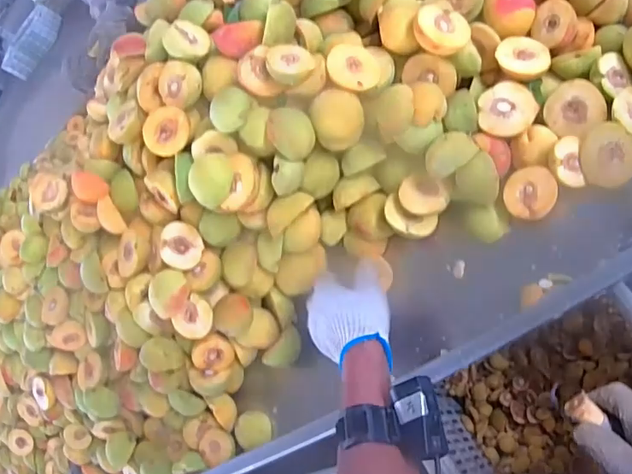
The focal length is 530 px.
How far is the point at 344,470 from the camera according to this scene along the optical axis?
0.41 metres

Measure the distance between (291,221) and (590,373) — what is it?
1.756 ft

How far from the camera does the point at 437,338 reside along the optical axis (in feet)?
1.94

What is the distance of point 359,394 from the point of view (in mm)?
455

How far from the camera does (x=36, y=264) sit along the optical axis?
0.80 metres

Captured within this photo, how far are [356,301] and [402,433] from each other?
0.15 m

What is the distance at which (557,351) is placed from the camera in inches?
31.78

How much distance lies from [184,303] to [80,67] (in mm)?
1288

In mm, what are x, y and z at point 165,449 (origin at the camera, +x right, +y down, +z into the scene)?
(-245, 315, 739)

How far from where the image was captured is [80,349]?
81.5cm

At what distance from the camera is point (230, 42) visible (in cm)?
61.6

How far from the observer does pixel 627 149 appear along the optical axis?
0.48 metres

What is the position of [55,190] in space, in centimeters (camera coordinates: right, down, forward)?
(-42.8, -7.2, 77.7)

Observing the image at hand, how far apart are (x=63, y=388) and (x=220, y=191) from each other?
55.4 cm

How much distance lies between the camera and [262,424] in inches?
27.50

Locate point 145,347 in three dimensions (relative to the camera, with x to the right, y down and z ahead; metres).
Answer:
(-0.245, 0.150, 0.706)
